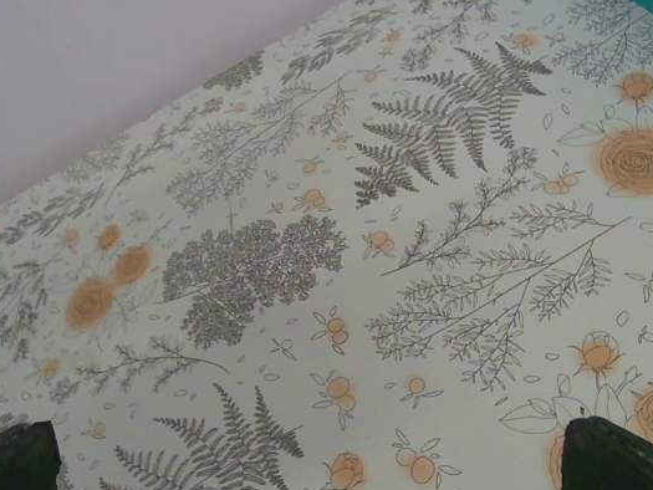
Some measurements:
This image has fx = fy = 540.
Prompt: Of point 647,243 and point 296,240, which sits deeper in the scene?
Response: point 296,240

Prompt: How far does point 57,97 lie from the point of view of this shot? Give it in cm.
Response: 43.1

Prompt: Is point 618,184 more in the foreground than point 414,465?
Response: no

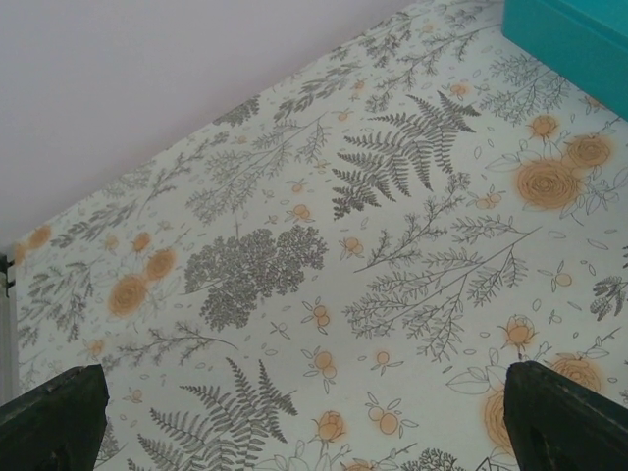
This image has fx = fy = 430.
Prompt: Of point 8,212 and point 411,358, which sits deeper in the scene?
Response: point 8,212

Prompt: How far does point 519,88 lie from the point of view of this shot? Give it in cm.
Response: 37.4

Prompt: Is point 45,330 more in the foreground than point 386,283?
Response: no

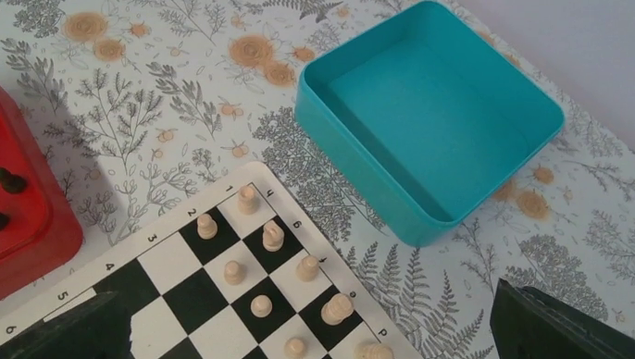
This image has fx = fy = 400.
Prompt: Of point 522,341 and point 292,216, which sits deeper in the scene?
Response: point 292,216

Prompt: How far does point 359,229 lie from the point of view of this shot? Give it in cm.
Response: 34.9

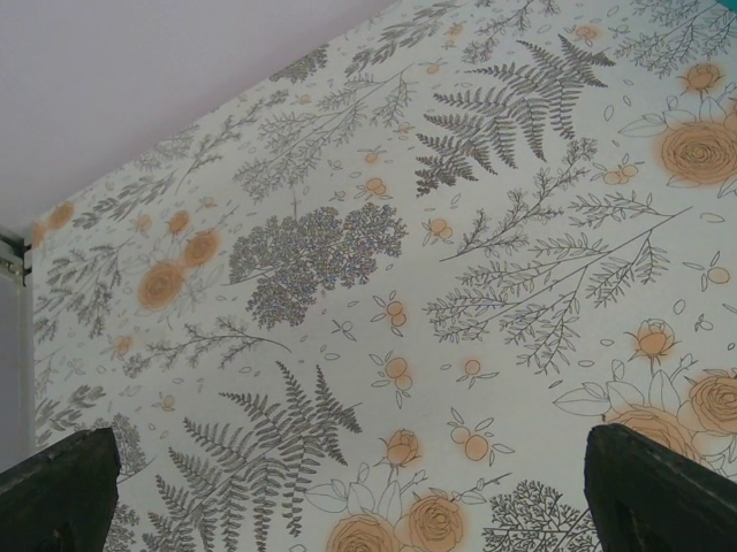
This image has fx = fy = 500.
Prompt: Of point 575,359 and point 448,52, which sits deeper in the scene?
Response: point 448,52

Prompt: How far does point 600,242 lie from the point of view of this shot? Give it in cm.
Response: 28.7

